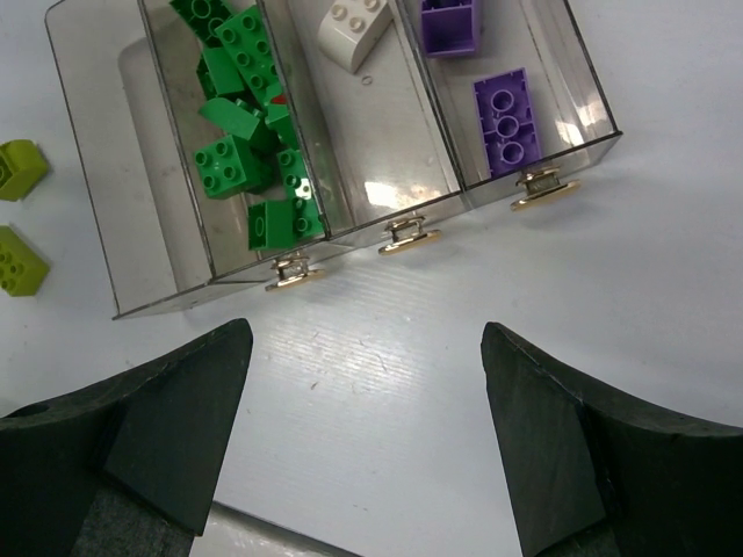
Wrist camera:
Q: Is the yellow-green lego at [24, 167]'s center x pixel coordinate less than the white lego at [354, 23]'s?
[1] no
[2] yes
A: 2
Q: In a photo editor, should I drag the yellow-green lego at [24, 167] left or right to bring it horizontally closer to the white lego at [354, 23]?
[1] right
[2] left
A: 1
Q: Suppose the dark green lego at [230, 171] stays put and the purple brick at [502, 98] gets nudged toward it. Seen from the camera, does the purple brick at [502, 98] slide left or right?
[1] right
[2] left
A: 2
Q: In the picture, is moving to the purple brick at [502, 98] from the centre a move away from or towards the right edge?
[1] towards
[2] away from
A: 1
